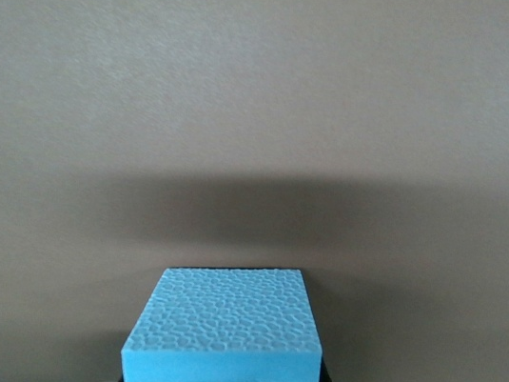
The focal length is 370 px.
Q: wrist camera: gripper needs up or down to point at the blue block at (220, 355)?
1: down
2: up
A: 2: up
Q: From this vantage point, how far off is the blue block at (220, 355)?
1: 108 mm
2: 199 mm
A: 1: 108 mm
